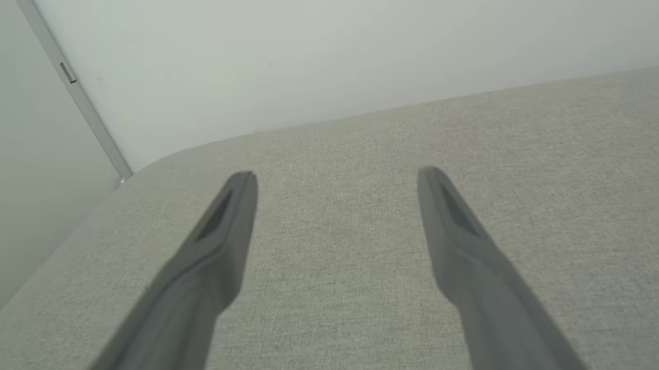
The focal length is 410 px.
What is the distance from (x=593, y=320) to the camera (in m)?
0.201

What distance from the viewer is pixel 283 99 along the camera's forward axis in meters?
0.696

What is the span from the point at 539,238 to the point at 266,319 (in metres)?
0.176

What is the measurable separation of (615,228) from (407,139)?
201mm

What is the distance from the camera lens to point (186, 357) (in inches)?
2.80

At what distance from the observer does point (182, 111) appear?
738 mm

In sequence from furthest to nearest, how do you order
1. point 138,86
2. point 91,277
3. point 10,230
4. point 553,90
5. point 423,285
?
point 138,86 > point 10,230 > point 553,90 > point 91,277 > point 423,285

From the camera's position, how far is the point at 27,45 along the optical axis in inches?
25.16

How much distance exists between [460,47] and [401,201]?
1.279 feet

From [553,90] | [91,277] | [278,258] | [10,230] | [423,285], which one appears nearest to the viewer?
[423,285]

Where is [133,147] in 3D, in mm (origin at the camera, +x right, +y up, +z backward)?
(-374, 73, -804)

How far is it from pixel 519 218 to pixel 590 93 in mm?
217

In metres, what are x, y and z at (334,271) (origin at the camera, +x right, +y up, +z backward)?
(0.004, -0.057, -0.274)

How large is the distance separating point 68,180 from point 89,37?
0.793 ft

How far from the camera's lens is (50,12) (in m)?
0.664

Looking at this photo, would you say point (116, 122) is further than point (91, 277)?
Yes

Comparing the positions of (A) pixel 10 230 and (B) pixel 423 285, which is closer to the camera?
(B) pixel 423 285

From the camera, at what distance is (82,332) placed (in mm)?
299

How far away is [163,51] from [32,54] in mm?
197

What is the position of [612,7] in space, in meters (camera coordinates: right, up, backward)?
(0.406, 0.255, -0.533)

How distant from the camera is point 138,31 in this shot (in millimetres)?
663

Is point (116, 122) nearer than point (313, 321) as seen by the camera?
No

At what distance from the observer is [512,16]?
56.2 cm
